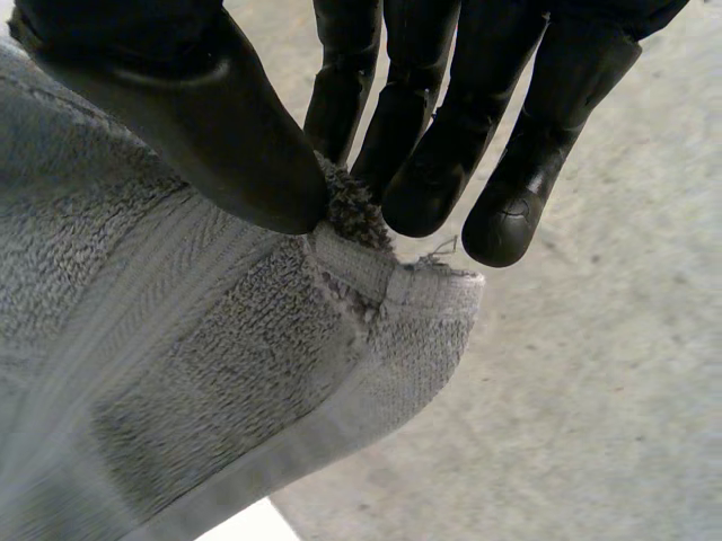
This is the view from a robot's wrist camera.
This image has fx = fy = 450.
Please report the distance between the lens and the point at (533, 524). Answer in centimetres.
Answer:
Maybe 60.7 cm.
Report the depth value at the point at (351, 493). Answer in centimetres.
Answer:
Maybe 65.8 cm.
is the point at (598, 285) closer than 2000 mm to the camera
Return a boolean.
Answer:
True
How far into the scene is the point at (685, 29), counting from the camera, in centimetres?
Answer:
Roughly 62.6 cm from the viewpoint.
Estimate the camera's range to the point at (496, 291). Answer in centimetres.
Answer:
I'd estimate 64.0 cm.
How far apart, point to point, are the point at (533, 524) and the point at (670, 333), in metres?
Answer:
I'd say 0.322 m.
